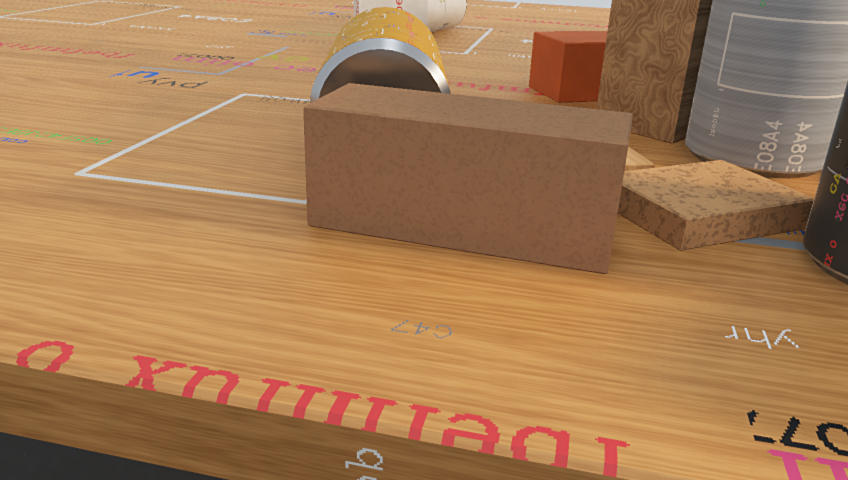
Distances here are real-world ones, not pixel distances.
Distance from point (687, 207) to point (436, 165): 0.104 m
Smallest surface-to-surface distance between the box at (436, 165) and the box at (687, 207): 0.012 m
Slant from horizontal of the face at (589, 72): 90°
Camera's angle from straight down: 65°
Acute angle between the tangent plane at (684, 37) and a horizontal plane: 90°
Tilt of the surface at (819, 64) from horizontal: 90°
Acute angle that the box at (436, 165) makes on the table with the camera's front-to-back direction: 74°
